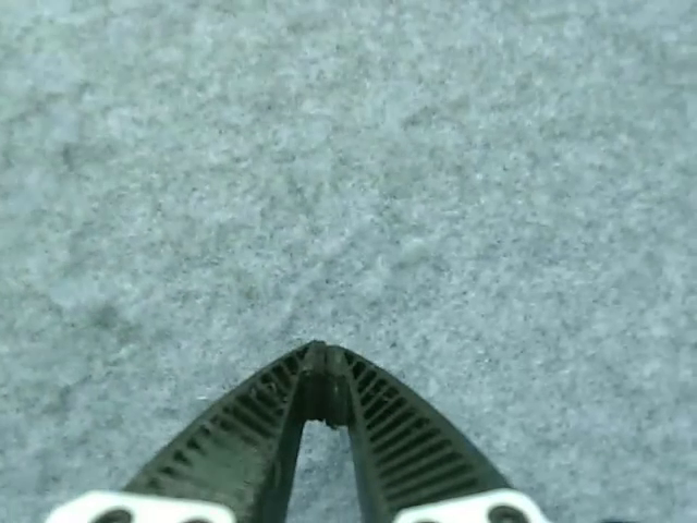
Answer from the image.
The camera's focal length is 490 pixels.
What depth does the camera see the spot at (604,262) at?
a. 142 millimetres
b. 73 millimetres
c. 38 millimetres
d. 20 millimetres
a. 142 millimetres
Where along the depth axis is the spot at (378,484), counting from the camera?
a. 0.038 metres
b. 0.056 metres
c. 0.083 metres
c. 0.083 metres
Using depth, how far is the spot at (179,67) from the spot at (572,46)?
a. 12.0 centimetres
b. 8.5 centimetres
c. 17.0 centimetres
a. 12.0 centimetres
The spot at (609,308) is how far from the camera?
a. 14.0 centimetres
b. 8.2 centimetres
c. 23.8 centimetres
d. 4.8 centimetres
a. 14.0 centimetres
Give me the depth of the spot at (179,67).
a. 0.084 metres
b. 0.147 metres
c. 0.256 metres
b. 0.147 metres
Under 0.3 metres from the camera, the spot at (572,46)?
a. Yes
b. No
a. Yes
